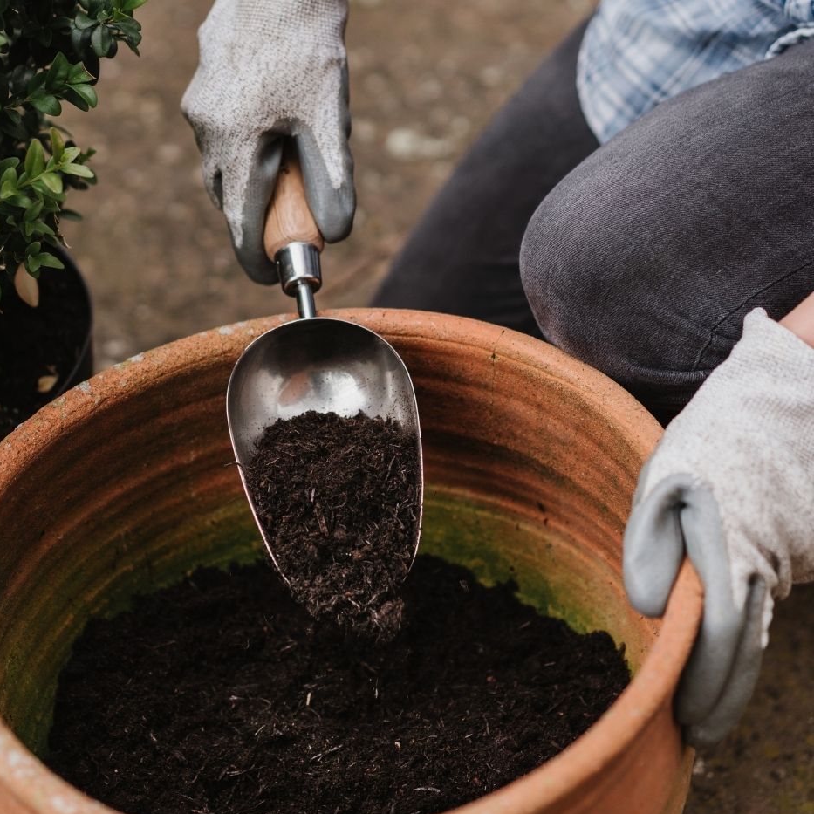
- the stainless steel scoop at (309, 350), width
Answer in a sentence.
- The estimated width of the stainless steel scoop at (309, 350) is 9.1cm.
- What distance separates the wooden scoop handle at (289, 208) from the camera? Answer in a sentence.
- The photo places the wooden scoop handle at (289, 208) at a depth of 100.3cm.
- If I'm looking through this camera, how far away is the stainless steel scoop at (309, 350)? Answer in a sentence.
- The distance from the camera to the stainless steel scoop at (309, 350) is 100.1cm.
